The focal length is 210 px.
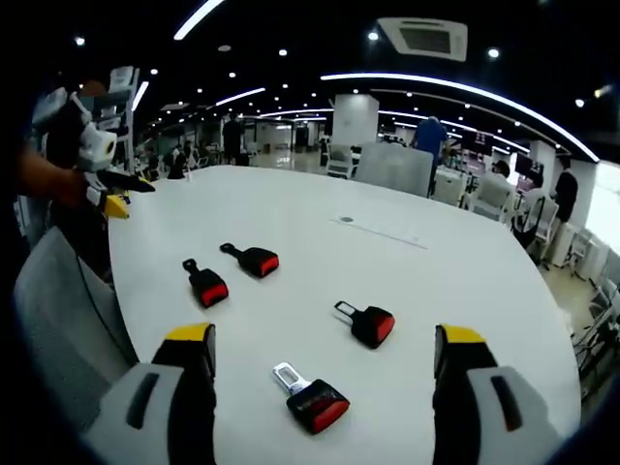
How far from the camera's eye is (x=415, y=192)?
3.410 ft

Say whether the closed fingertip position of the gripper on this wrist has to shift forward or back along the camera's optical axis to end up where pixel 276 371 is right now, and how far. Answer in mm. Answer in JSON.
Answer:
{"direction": "forward", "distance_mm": 69}

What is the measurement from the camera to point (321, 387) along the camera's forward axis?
16.1 centimetres

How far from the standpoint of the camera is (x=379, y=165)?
1132mm

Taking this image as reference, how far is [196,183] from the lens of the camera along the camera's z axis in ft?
3.45

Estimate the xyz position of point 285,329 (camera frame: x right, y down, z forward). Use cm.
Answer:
(-4.4, 12.4, 25.6)

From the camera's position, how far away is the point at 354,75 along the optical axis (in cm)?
345.8

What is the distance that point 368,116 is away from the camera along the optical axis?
477.0 centimetres

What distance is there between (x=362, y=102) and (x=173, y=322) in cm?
603.2

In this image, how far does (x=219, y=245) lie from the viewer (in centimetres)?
44.0

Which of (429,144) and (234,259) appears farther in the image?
(429,144)

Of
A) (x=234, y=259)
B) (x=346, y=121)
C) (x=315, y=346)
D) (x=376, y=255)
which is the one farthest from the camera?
(x=346, y=121)

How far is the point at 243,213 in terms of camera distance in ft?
2.05

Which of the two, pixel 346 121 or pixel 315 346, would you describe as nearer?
pixel 315 346

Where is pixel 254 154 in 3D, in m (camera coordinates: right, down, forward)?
(-1.876, -2.497, 5.527)

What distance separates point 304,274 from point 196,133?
7.05 m

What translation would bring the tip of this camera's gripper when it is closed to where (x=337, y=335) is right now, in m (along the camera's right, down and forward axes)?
(0.023, 0.068, 0.126)

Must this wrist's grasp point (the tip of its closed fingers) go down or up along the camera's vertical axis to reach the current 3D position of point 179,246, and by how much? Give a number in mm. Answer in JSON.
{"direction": "up", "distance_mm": 42}

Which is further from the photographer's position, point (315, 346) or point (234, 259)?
point (234, 259)

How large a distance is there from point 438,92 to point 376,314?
18.126 ft

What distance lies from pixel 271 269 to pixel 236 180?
0.91 metres

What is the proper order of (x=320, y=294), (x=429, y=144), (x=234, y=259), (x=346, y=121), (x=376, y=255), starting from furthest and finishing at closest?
1. (x=346, y=121)
2. (x=429, y=144)
3. (x=376, y=255)
4. (x=234, y=259)
5. (x=320, y=294)

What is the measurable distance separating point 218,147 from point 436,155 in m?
5.54

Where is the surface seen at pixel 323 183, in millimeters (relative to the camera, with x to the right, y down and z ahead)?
(30, -291, 1057)

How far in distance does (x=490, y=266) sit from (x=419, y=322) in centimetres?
34.7

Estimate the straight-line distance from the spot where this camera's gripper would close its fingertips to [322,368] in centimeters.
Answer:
12.1

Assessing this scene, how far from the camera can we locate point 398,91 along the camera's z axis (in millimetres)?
3994
